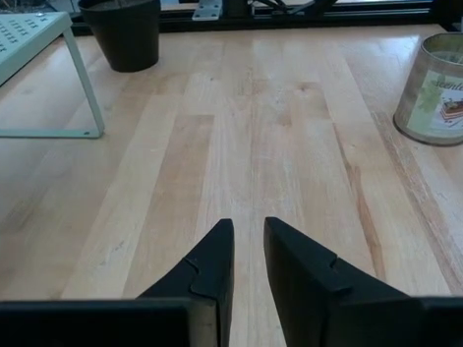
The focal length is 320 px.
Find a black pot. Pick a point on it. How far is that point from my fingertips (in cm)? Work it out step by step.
Where the fingertips would meet: pixel (245, 229), depth: about 11.0 cm
Black pot: pixel (125, 26), depth: about 45.2 cm
Forward = object depth - fingertip depth = 45.2 - 11.0 = 34.2 cm
Right of the fingertips: about -13.9 cm
Down from the fingertips: about -23.0 cm
Distance = sqrt(forward^2 + right^2 + down^2) = sqrt(34.2^2 + (-13.9)^2 + (-23.0)^2) = 43.5 cm
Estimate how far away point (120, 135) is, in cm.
38.4
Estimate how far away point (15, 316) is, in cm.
3.5
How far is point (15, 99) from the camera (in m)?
0.468
